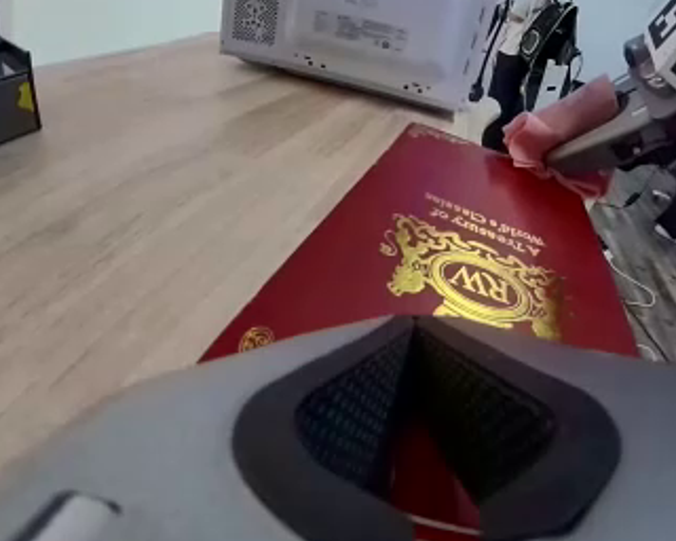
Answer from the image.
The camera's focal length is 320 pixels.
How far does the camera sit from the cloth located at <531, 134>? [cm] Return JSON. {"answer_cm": 21.8}
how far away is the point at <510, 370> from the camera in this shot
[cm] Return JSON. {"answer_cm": 7.2}
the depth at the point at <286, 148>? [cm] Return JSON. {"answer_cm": 30.6}
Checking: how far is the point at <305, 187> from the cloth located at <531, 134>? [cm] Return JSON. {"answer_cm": 20.0}
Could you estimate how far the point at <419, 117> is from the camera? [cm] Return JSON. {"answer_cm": 42.8}
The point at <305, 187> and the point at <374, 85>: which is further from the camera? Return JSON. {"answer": "point at <374, 85>"}
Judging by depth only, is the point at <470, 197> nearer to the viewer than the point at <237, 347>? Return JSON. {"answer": false}
